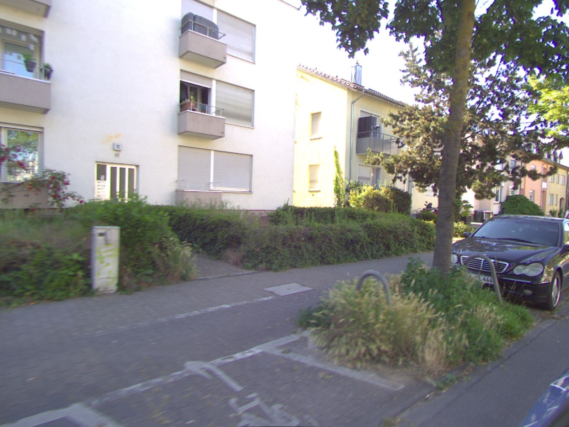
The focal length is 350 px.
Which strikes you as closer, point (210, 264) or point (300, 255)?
point (210, 264)

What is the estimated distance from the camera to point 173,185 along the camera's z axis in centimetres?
1349

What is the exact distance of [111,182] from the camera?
12.2 meters

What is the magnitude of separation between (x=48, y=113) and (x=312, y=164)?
1468 centimetres

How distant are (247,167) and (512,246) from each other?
11558mm

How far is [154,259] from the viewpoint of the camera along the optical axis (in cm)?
594

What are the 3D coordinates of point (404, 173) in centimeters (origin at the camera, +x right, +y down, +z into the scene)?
(661, -211, 1955)

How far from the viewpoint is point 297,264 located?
25.3 ft

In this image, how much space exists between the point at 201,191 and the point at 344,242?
6.71 m

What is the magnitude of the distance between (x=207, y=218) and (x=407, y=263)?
5057mm

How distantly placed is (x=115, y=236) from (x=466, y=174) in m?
16.2

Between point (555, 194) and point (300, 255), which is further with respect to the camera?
point (555, 194)

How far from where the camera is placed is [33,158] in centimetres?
1095

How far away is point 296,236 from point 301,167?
50.3ft

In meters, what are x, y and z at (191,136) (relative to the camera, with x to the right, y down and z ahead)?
(-3.67, -2.93, 13.88)

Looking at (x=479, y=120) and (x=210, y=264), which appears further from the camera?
(x=479, y=120)

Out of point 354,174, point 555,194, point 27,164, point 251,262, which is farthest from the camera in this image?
point 555,194

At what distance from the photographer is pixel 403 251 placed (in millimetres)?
10519

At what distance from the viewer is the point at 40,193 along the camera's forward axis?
33.1ft

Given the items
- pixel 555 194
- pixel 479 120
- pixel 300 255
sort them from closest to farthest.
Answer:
1. pixel 300 255
2. pixel 479 120
3. pixel 555 194

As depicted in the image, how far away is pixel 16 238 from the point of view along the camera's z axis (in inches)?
224

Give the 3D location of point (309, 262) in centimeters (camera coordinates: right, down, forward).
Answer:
(57, 106, 795)

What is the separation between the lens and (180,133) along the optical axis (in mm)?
13557
